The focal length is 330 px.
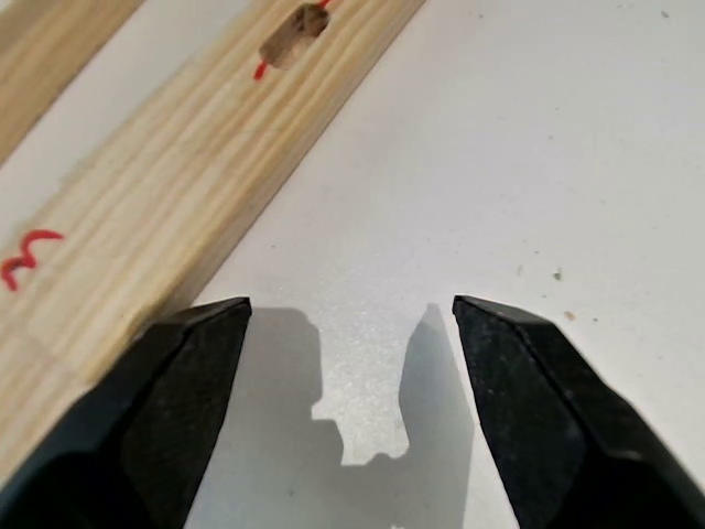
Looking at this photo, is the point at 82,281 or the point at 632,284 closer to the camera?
the point at 82,281

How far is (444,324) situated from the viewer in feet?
0.377

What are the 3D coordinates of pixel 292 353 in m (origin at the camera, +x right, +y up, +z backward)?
(-0.019, -0.022, -0.107)

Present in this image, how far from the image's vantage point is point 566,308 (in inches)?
4.62

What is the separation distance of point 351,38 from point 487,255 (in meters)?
0.094

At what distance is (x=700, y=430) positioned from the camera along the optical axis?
10.9 centimetres

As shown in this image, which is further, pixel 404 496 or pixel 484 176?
pixel 484 176

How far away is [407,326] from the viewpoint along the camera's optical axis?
0.114 metres

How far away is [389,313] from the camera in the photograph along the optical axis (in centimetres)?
11.4

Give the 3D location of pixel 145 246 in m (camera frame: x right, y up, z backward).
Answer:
(-0.060, 0.011, -0.097)

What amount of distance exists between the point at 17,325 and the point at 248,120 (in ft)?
0.291

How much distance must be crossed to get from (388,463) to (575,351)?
64 millimetres

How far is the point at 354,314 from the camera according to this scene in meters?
0.113

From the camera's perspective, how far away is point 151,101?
0.110 meters

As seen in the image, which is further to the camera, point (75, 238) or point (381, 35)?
point (381, 35)

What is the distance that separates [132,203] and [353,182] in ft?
0.236

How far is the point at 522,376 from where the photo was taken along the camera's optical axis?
6.5 cm

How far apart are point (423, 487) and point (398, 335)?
0.046 m

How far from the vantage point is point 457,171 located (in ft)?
0.424

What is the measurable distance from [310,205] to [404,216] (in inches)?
1.38

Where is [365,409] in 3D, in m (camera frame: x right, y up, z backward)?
(0.004, -0.039, -0.105)
